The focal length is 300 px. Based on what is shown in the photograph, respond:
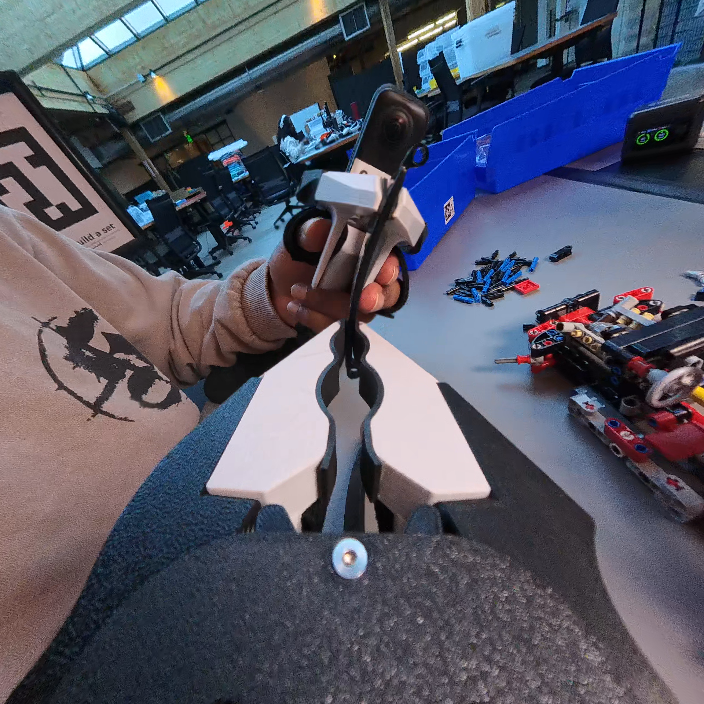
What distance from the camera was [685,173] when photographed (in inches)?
13.96

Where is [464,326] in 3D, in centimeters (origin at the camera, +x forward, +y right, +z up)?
(29.2, 11.1, 2.5)

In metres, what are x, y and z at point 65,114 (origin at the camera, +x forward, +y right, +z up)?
(4.806, -4.663, 3.857)

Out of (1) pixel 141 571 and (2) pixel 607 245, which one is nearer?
(1) pixel 141 571

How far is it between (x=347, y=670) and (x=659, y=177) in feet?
1.87

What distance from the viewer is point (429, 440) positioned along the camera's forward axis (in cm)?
7.5

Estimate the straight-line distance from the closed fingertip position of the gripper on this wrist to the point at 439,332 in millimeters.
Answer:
172

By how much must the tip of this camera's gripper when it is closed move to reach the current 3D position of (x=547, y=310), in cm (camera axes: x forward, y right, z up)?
(6.7, 14.5, 1.7)

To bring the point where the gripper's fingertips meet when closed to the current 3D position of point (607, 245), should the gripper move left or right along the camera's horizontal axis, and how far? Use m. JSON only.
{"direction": "right", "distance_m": 0.265}

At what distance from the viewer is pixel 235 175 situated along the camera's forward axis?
4671 mm

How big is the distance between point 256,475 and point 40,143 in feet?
2.68

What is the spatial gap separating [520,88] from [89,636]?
490.1cm

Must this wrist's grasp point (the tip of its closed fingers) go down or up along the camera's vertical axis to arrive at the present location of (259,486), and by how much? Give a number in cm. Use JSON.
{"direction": "down", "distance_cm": 4.4}

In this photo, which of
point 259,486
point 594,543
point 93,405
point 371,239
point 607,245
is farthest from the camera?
point 607,245

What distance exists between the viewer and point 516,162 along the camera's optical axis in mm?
494

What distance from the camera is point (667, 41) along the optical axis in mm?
3484

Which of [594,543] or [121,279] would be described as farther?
[121,279]

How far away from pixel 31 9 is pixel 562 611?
641.9 centimetres

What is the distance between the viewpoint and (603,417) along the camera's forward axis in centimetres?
17.0

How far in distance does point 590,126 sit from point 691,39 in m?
5.29

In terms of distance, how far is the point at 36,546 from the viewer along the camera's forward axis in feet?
0.55

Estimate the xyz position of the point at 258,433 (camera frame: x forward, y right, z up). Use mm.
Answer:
(77, -24, -21)

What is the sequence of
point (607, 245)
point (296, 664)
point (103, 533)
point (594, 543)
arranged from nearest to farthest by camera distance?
point (296, 664) → point (594, 543) → point (103, 533) → point (607, 245)

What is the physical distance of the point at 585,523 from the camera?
0.15 m

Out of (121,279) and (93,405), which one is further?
(121,279)

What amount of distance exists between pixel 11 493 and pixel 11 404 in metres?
0.06

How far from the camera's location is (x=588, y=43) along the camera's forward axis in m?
2.59
